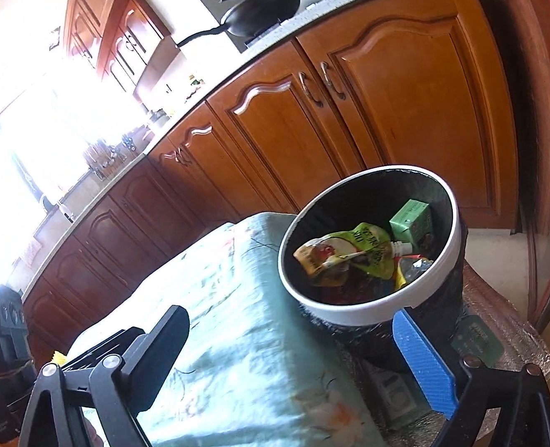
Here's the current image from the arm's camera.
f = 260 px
Between the small green carton at pixel (x=413, y=220) and the white-rimmed waste bin at pixel (x=349, y=311), the distance is 0.147 metres.
Comparing how far the white-rimmed waste bin at pixel (x=349, y=311) and the small green carton at pixel (x=413, y=220) are from the camera, the nearer is the white-rimmed waste bin.
The distance from the surface at (x=253, y=402) to the surface at (x=72, y=263) is 1.599 metres.
The camera's distance to the surface at (x=164, y=256) is greater than its distance to the surface at (x=72, y=263) by 0.401 metres.
